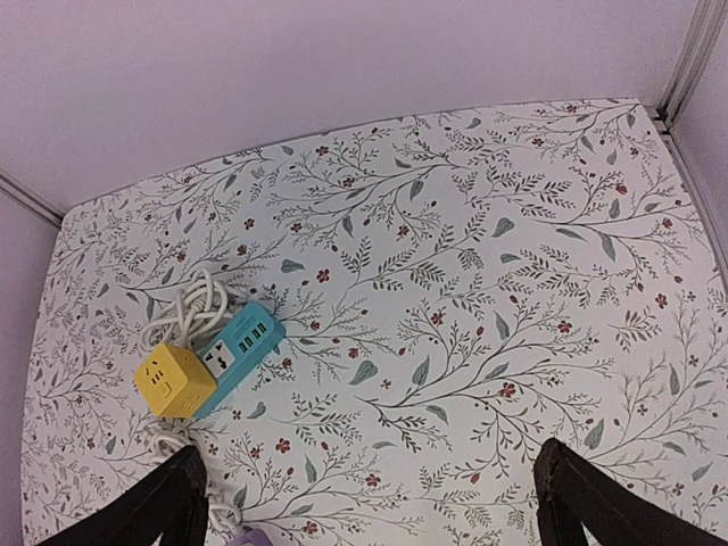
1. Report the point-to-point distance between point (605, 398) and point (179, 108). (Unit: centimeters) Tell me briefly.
It comes to 64.5 cm.
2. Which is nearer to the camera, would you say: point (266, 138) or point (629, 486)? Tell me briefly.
It looks like point (629, 486) is nearer.
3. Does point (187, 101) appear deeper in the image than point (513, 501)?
yes
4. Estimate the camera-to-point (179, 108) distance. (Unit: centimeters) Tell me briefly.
Roughly 47.9 cm.
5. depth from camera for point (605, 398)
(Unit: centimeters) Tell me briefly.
It's 33.0 cm away.
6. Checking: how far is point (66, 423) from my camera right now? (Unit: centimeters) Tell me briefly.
Depth: 46.1 cm.
